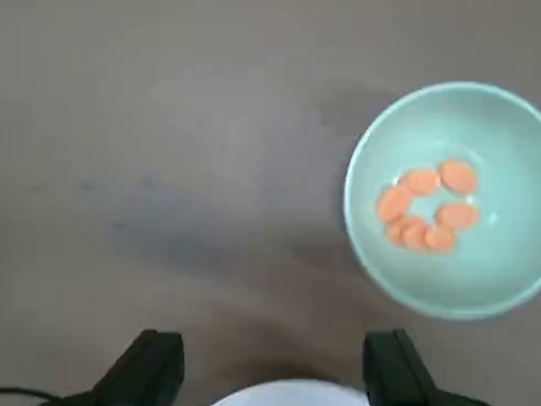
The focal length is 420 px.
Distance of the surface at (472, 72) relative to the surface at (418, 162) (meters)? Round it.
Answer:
Approx. 0.07 m
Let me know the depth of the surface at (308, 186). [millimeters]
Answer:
Approx. 271 mm
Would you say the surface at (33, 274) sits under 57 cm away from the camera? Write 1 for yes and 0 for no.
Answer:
1
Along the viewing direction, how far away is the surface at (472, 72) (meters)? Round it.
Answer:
Approx. 0.26 m
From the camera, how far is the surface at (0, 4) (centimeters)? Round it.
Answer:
Approx. 29 cm
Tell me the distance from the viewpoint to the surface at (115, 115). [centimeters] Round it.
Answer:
Approx. 28 cm
